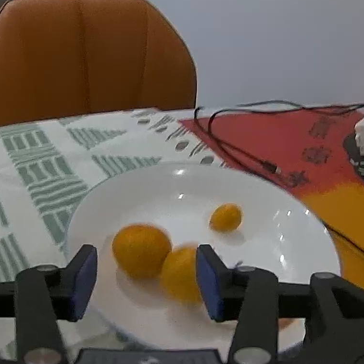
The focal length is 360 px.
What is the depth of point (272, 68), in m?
0.953
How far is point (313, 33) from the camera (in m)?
0.792
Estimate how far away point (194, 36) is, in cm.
124.8
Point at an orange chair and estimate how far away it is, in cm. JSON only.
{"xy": [88, 59], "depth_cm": 73.7}
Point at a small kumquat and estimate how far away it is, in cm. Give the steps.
Pixel: (225, 216)
Opposite edges: (210, 218), (242, 218)
Span in pixels = 242 − 210 = 32 px
Real span ≈ 2.7 cm
Depth = focal length × real span ÷ span in pixels = 360 × 2.7 ÷ 32 = 30.4 cm
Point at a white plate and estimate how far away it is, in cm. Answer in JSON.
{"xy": [287, 213], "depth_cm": 29.5}
